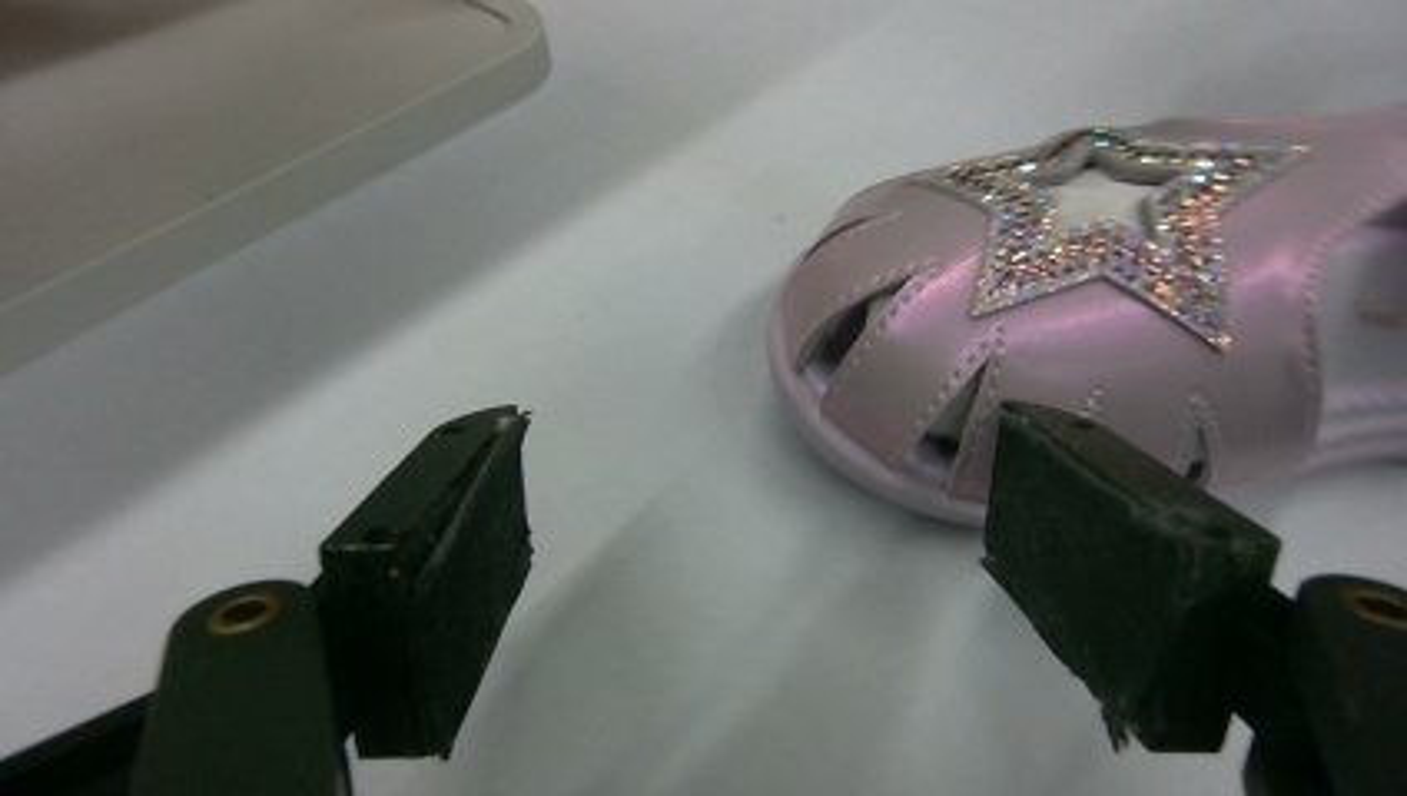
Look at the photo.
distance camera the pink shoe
10.0 centimeters
